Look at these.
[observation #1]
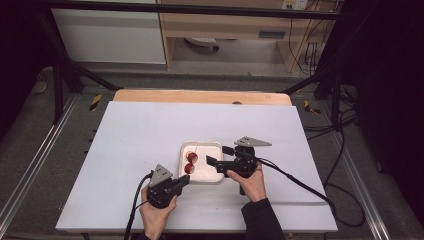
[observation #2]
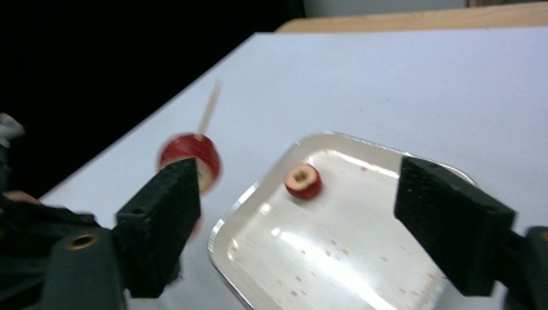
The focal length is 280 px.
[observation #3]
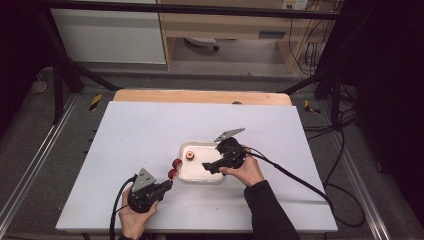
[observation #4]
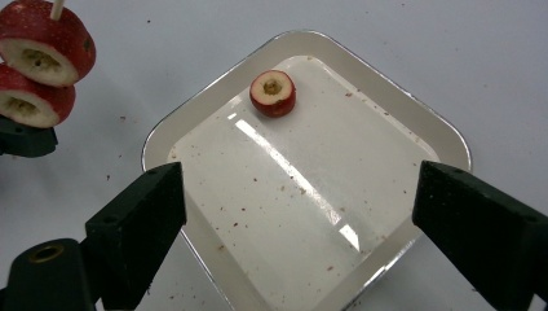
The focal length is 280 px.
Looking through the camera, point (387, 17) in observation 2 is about 0.452 meters away.
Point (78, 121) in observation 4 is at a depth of 0.217 meters.
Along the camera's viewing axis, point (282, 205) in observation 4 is 0.165 meters out.
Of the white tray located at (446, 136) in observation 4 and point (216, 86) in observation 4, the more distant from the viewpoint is point (216, 86) in observation 4.
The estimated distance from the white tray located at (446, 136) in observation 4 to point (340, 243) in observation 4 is 0.083 meters.
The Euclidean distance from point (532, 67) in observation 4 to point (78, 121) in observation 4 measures 0.323 meters.
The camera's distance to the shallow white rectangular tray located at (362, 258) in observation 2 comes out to 0.182 meters.
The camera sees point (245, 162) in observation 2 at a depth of 0.305 meters.
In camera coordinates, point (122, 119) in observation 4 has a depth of 0.212 meters.
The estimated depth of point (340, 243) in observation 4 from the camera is 0.152 meters.
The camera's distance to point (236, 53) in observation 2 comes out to 0.567 meters.
